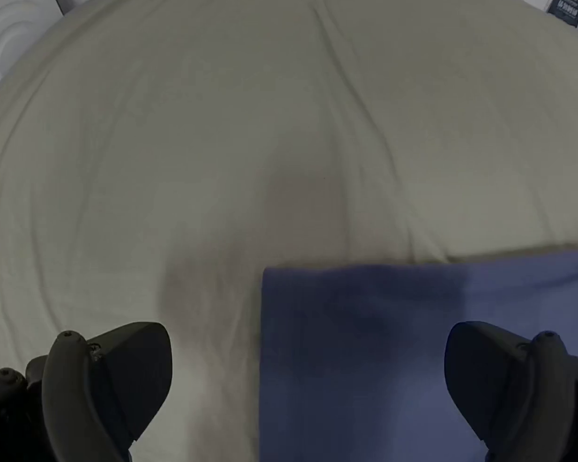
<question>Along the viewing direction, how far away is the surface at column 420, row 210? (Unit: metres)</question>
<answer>About 0.145 metres.</answer>
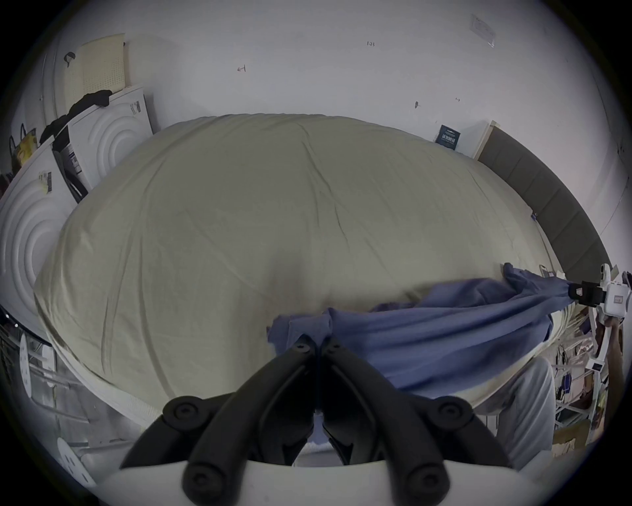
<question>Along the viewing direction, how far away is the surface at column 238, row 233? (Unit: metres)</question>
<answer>About 0.273 metres.</answer>
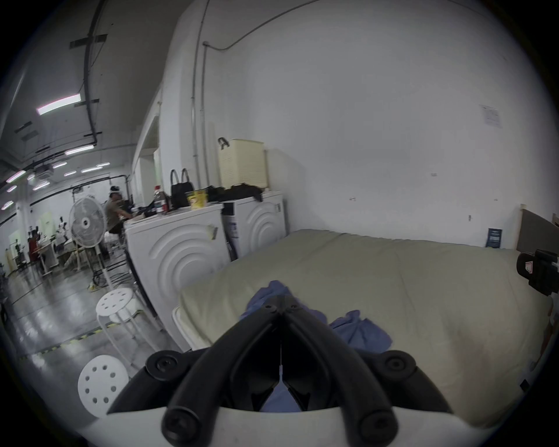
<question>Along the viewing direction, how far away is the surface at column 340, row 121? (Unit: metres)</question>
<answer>About 1.092 metres.</answer>
